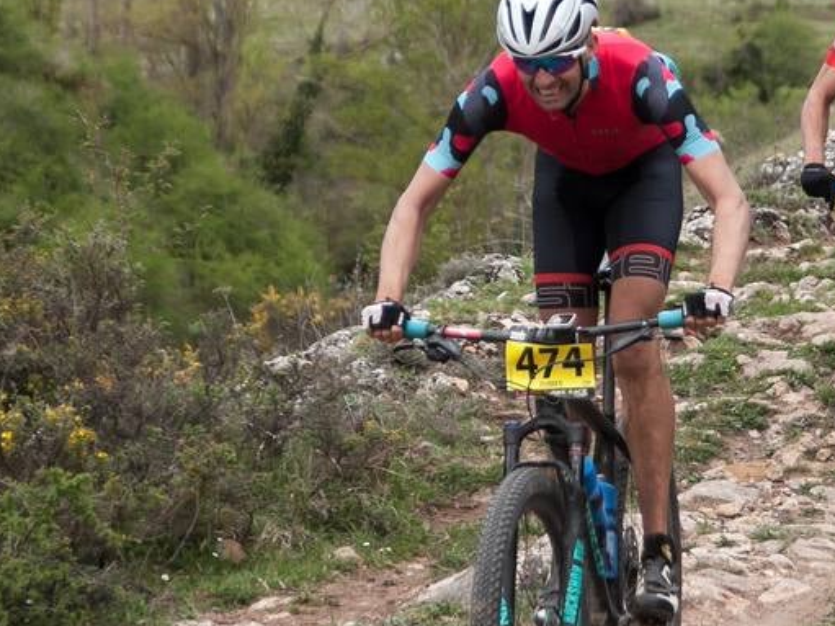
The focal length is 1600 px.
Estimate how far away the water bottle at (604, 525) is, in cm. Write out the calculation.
Endpoints: (592, 457), (611, 580)
Actual size ≈ 36.6 cm
Size in the image = √((611 − 592)² + (580 − 457)²) = 124 px
Distance from the camera = focal length × actual size / size in the image = 1600 × 36.6 / 124 = 472.3 cm
